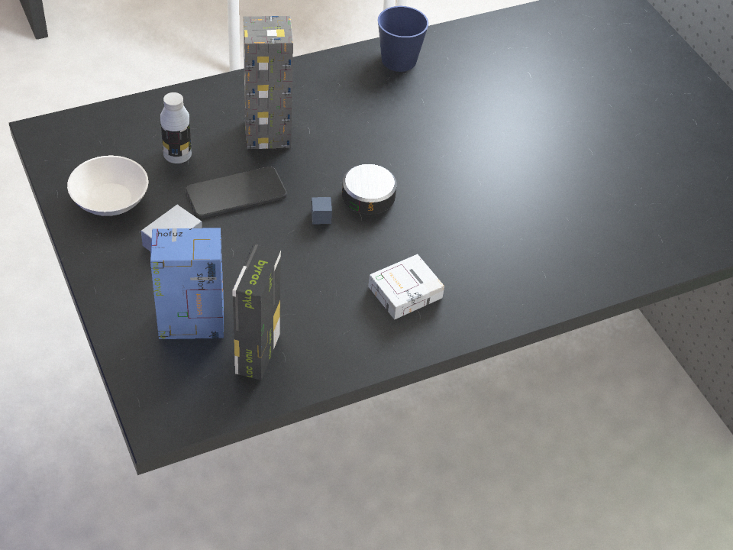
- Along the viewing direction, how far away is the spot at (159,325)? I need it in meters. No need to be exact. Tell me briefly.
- About 1.7 m.
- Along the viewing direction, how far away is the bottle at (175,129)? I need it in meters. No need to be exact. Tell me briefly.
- About 1.9 m.
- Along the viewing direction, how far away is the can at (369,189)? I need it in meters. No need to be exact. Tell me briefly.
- About 1.9 m.
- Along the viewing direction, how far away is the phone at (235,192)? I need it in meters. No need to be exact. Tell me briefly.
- About 1.9 m.
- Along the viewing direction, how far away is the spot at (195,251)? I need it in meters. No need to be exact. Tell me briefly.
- About 1.6 m.
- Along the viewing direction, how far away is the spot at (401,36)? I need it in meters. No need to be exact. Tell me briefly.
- About 2.0 m.
